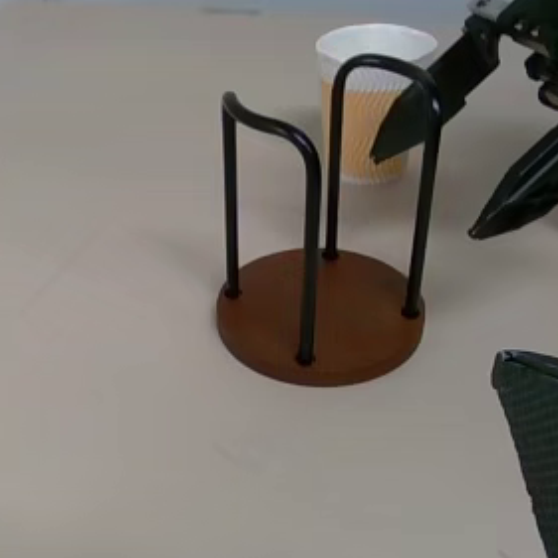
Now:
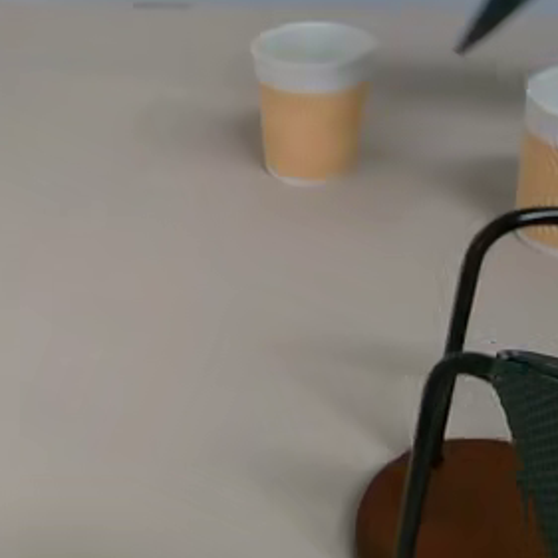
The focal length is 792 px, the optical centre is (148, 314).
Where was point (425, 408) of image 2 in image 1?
moved
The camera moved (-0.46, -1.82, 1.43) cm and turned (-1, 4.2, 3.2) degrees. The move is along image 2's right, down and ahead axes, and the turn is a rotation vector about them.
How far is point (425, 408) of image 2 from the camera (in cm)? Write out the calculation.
Same point in image 1: it moved, so can't triangulate
Depth by eye: about 19.9 cm
